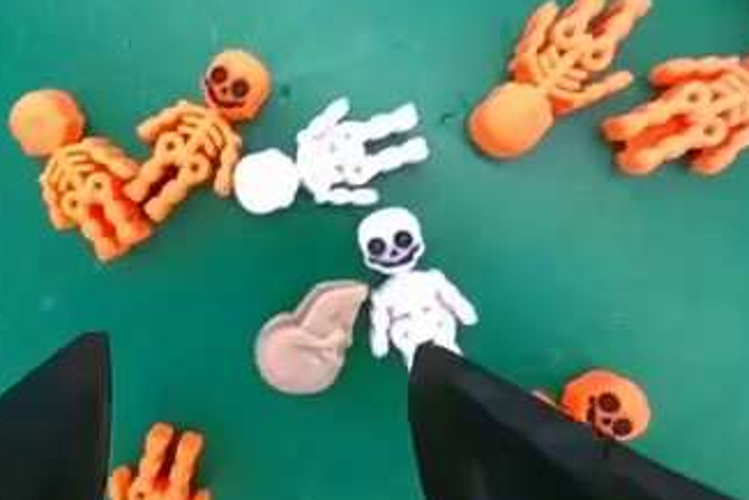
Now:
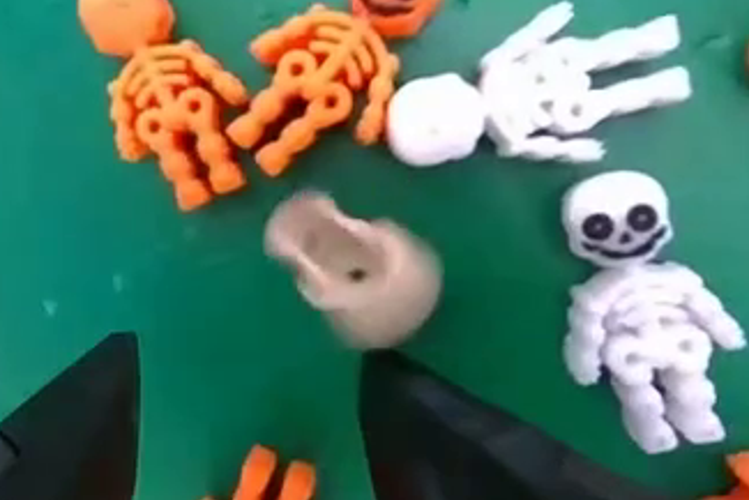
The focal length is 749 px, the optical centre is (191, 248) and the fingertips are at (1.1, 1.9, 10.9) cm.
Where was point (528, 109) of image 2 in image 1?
[327, 170]
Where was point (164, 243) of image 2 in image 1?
[81, 274]
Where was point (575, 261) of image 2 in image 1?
[368, 271]
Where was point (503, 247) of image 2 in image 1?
[320, 265]
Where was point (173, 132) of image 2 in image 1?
[87, 206]
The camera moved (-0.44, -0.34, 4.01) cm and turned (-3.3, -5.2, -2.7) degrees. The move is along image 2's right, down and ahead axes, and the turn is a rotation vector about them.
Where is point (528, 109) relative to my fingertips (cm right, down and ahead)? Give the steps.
In image 1: (327, 170)
Lens distortion: small
Corrected for the turn = (327, 170) rotated by (3.3, 5.2, 2.7) degrees = (405, 132)
Disparity in x = 405 - 528 = -123 px
Pixels from centre = 405 - 191 = 214 px
Depth = (focal length * move right - pixels from centre * move ahead) / disparity = (749 * (-0.44) - 214 * 4.01) / (-123) = (-329.56 - 858.14) / (-123) = -1187.7 / (-123) = 9.7 cm
Right of the camera = (x - centre x) * depth / focal length = (528 - 191) * 9.7 / 749 = 4.4 cm
Down from the camera = (y - centre y) * depth / focal length = (109 - 248) * 9.7 / 749 = -1.8 cm
From the fingertips = (right, down, depth) - fingertips = (4.4, -1.8, 9.7) - (1.1, 1.9, 10.9) = (3.3, -3.7, -1.2) cm
Between the fingers? no
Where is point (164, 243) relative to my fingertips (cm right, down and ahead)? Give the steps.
In image 1: (81, 274)
Lens distortion: small
Corrected for the turn = (81, 274) rotated by (3.3, 5.2, 2.7) degrees = (150, 227)
Disparity in y = 227 - 243 = -16 px
Pixels from centre = 227 - 248 = -21 px
Depth = (focal length * move down - pixels from centre * move ahead) / disparity = (749 * (-0.34) - (-21) * 4.01) / (-16) = (-254.66 - (-84.21)) / (-16) = -170.45 / (-16) = 10.7 cm
Right of the camera = (x - centre x) * depth / focal length = (164 - 191) * 10.7 / 749 = -0.4 cm
Down from the camera = (y - centre y) * depth / focal length = (243 - 248) * 10.7 / 749 = -0.1 cm
From the fingertips = (right, down, depth) - fingertips = (-0.4, -0.1, 10.7) - (1.1, 1.9, 10.9) = (-1.5, -2.0, -0.2) cm
Between the fingers? no
